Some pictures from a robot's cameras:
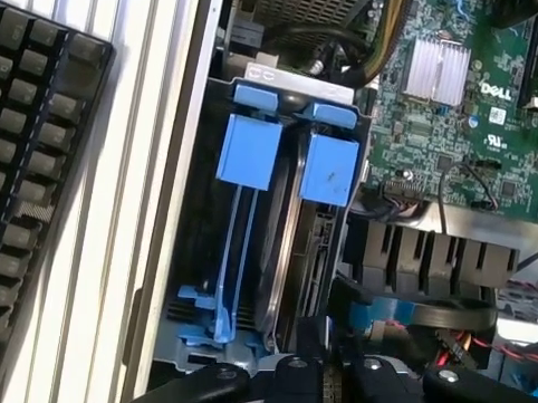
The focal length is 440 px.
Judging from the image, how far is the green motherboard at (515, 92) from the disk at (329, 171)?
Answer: 24.0 cm.
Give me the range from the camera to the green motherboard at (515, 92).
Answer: 33.2 cm.
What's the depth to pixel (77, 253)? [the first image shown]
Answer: 32.5 cm.
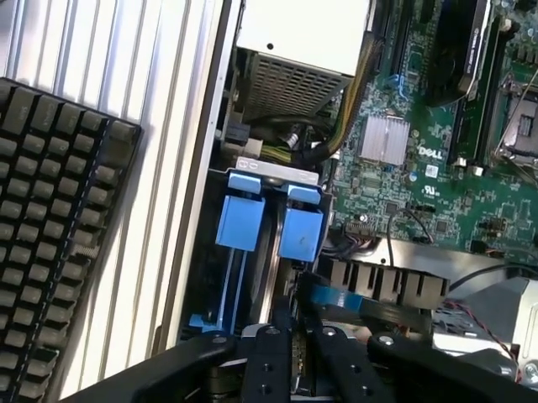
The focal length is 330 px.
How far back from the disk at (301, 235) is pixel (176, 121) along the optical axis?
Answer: 14.5 cm.
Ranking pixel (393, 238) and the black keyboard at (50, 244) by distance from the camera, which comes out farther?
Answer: Pixel (393, 238).
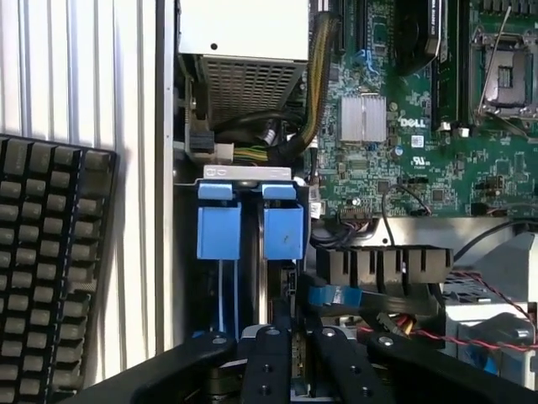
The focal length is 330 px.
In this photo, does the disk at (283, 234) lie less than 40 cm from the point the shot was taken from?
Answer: Yes.
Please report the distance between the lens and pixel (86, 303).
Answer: 28.7 cm.
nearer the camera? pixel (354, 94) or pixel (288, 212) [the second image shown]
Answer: Pixel (288, 212).
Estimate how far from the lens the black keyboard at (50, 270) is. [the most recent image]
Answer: 27.3 cm.
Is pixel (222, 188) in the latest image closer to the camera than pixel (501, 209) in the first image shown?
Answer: Yes.
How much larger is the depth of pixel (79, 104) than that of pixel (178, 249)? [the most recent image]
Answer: 14.9 cm.
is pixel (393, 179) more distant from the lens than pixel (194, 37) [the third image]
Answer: Yes.
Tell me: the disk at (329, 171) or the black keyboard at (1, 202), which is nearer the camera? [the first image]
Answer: The disk.
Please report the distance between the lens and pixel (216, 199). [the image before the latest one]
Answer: 17.7 cm.
